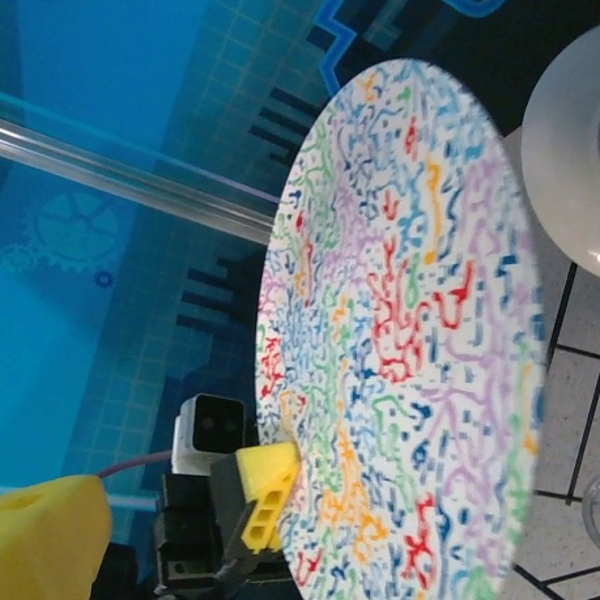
1. In your own frame, how far and which ways do you need to move to touch the white plate near 598,165?
a: left 16.4 centimeters, up 0.8 centimeters and forward 28.9 centimeters
b: right 16.4 centimeters, up 0.8 centimeters and forward 28.9 centimeters
b
